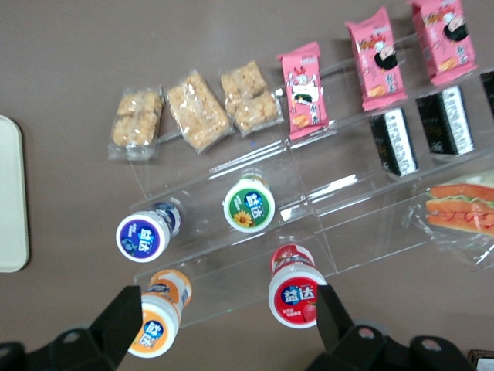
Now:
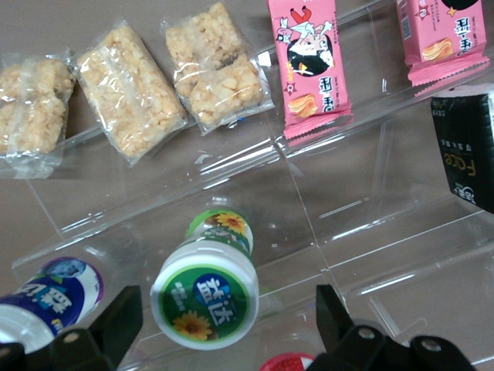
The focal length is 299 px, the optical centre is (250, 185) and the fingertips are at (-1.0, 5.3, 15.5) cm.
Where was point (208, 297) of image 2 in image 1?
[251, 204]
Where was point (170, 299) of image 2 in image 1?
[233, 204]
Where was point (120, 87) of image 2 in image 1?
[193, 108]
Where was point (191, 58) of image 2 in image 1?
[236, 92]
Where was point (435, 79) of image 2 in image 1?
[378, 107]
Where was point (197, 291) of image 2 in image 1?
[246, 200]
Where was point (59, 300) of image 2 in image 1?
[167, 217]
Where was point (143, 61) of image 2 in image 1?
[208, 93]
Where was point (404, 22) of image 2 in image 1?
[359, 75]
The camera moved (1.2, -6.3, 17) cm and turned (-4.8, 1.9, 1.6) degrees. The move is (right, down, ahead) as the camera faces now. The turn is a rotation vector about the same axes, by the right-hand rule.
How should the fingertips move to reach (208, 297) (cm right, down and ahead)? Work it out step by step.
In image 1: (251, 204)
Lens distortion: small
Corrected for the turn = (251, 204) rotated by (4.8, -1.9, -1.6) degrees = (241, 179)
Shift in y = 179 - 297 = -118 px
Pixels from centre = 179 - 185 = -6 px
Depth = (focal length × move down - pixels from centre × move ahead) / shift = (299 × (-6.3) - (-6) × 17) / (-118) = (-1883.7 - (-102)) / (-118) = -1781.7 / (-118) = 15.1 cm
Right of the camera = (x - centre x) × depth / focal length = (208 - 250) × 15.1 / 299 = -2.1 cm
Down from the camera = (y - centre y) × depth / focal length = (297 - 185) × 15.1 / 299 = 5.7 cm
From the fingertips = (right, down, depth) - fingertips = (-2.1, 5.7, 15.1) - (-1.0, 5.3, 15.5) = (-1.1, 0.4, -0.4) cm
Is that point where the fingertips would close? yes
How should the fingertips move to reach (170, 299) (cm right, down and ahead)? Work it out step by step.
In image 1: (233, 204)
Lens distortion: small
Corrected for the turn = (233, 204) rotated by (4.8, -1.9, -1.6) degrees = (223, 180)
Shift in y = 180 - 299 = -119 px
Pixels from centre = 180 - 185 = -5 px
Depth = (focal length × move down - pixels from centre × move ahead) / shift = (299 × (-6.3) - (-5) × 17) / (-119) = (-1883.7 - (-85)) / (-119) = -1798.7 / (-119) = 15.1 cm
Right of the camera = (x - centre x) × depth / focal length = (170 - 250) × 15.1 / 299 = -4.0 cm
Down from the camera = (y - centre y) × depth / focal length = (299 - 185) × 15.1 / 299 = 5.8 cm
From the fingertips = (right, down, depth) - fingertips = (-4.0, 5.8, 15.1) - (-1.0, 5.3, 15.5) = (-3.0, 0.5, -0.4) cm
Is that point where the fingertips would close? maybe
